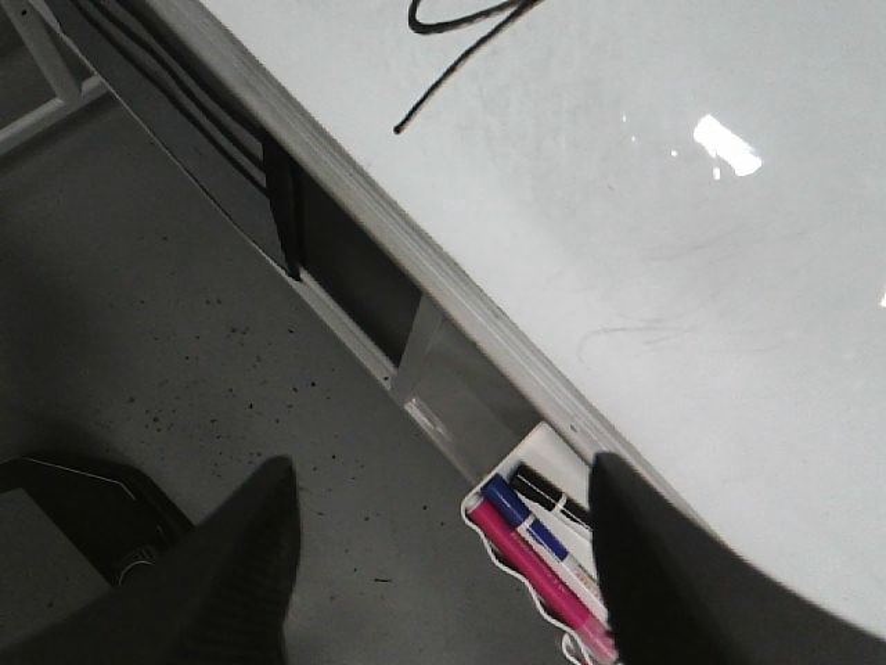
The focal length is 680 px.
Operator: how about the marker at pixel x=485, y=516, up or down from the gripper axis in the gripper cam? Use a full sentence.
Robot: From the wrist cam's viewpoint, getting the tool on the marker at pixel x=485, y=516 means going down.
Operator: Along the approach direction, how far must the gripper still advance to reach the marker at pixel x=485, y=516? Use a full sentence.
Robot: Depth-wise, along the approach, the marker at pixel x=485, y=516 lies in front of the fingers by 0.244 m.
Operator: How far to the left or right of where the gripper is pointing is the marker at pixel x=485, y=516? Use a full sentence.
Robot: The side-to-side move that centers the gripper on the marker at pixel x=485, y=516 is 0.025 m right.
